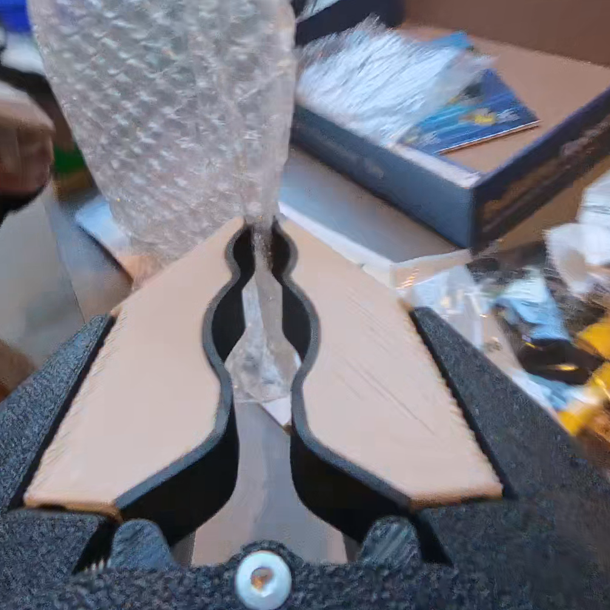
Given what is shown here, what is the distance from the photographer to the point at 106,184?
167 mm

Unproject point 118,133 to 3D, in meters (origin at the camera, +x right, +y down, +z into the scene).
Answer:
(-0.061, -0.056, 0.150)

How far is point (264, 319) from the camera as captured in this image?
6.36 inches

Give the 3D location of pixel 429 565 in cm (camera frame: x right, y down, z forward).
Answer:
(1.5, 3.1, 6.4)

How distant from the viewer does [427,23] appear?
1.754 ft

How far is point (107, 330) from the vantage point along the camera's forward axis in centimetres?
8.9

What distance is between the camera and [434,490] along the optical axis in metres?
0.069

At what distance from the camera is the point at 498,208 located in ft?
1.028

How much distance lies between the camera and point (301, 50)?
19.31 inches

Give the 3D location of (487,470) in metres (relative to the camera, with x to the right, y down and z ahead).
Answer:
(0.025, 0.022, 0.072)

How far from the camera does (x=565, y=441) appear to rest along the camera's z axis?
77 mm

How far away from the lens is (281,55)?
0.379 feet
